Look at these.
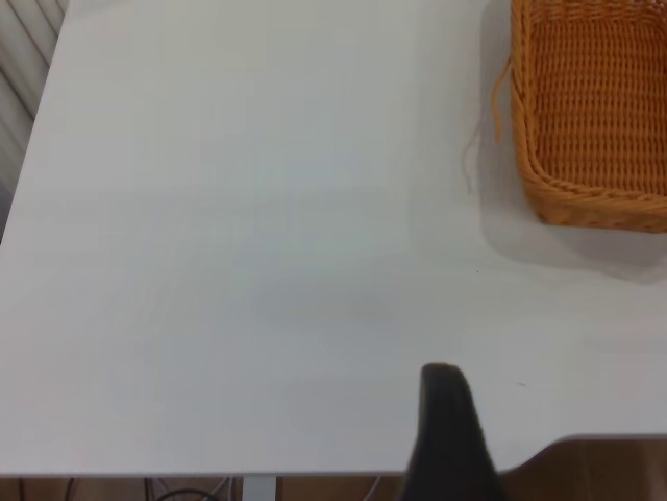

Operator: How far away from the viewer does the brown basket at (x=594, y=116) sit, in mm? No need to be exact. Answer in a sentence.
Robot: From the look of it, the brown basket at (x=594, y=116) is 575 mm from the camera.
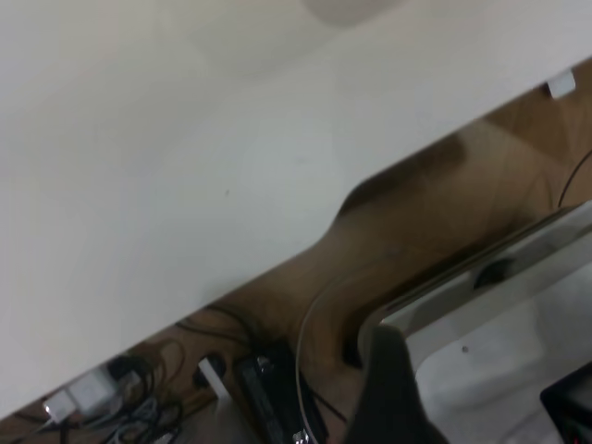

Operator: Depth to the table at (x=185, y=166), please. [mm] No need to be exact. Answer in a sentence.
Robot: In camera coordinates, the table at (x=185, y=166) has a depth of 425 mm.
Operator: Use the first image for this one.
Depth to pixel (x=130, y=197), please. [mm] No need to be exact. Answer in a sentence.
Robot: From the lens, pixel (x=130, y=197) is about 565 mm away.
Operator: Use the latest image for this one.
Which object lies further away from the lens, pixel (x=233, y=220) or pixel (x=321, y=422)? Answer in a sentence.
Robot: Of pixel (x=233, y=220) and pixel (x=321, y=422), the one with the larger depth is pixel (x=321, y=422).
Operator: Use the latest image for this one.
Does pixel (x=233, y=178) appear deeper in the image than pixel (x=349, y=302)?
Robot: No.
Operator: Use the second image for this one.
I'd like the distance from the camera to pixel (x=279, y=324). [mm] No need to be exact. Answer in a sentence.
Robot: Seen from the camera, pixel (x=279, y=324) lies at a depth of 1285 mm.
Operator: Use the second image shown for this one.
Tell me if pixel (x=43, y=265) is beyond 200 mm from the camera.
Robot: Yes.
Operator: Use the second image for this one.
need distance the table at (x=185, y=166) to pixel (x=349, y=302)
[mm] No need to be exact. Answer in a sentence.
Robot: Between the table at (x=185, y=166) and pixel (x=349, y=302), the distance is 920 mm.
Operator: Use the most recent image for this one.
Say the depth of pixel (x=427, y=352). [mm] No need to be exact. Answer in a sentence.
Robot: Pixel (x=427, y=352) appears at a camera distance of 933 mm.
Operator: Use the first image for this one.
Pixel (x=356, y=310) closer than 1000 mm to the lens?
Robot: Yes.
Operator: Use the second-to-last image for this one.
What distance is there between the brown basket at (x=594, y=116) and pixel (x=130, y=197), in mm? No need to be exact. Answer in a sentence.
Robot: The Euclidean distance from the brown basket at (x=594, y=116) to pixel (x=130, y=197) measures 418 mm.
